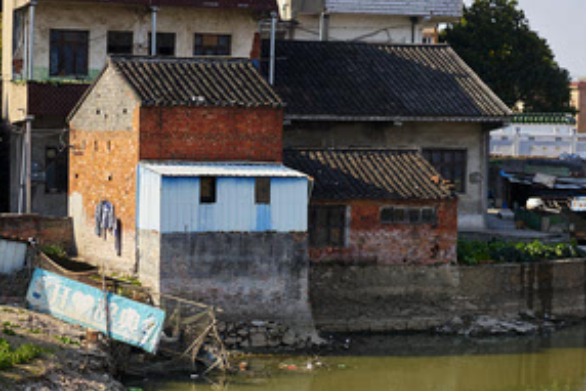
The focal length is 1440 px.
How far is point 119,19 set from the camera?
1464 inches

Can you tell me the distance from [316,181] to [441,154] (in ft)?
27.3

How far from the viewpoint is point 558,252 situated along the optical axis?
36.3 meters

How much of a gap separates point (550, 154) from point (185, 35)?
13681mm

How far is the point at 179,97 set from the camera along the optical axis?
1208 inches

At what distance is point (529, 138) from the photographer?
1807 inches

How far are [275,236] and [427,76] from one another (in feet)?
39.4

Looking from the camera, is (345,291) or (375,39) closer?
(345,291)

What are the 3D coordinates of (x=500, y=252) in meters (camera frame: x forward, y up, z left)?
(35.48, -1.40, -5.04)

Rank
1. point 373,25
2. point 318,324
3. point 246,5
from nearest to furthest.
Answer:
1. point 318,324
2. point 246,5
3. point 373,25

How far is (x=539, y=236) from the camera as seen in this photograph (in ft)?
129

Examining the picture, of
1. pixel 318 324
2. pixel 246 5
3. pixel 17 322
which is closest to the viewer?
pixel 17 322

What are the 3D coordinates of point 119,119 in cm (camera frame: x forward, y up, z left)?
(3147, 166, 378)

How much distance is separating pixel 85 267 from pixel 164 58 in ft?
16.7

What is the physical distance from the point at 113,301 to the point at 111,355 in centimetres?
101

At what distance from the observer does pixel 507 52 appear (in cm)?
5456

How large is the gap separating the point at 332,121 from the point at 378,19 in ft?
32.9

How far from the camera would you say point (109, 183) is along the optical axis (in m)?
31.7

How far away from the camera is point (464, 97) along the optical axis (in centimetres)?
4006

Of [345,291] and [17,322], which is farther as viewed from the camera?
[345,291]

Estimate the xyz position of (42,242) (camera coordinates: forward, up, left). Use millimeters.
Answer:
(32535, -1067, 5705)

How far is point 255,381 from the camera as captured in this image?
1070 inches
